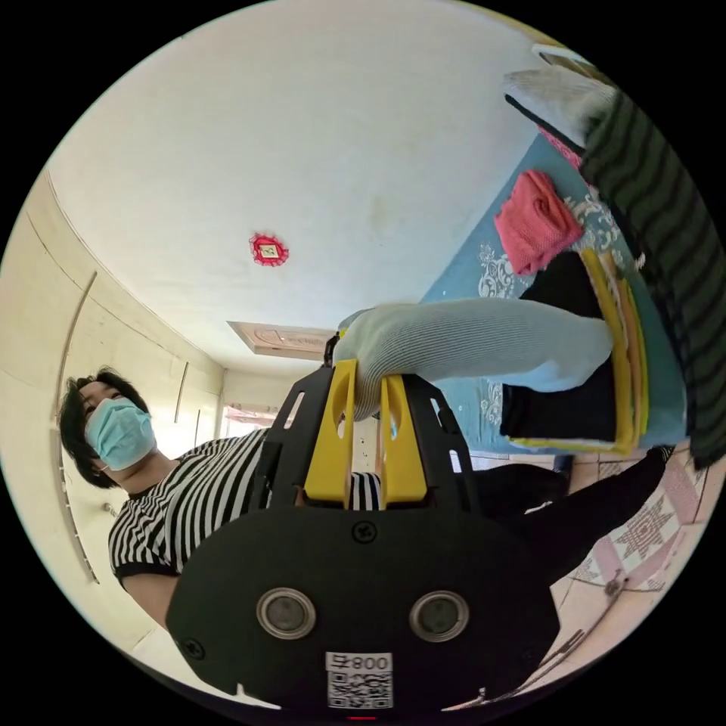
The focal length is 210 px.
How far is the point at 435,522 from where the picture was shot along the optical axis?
0.152ft
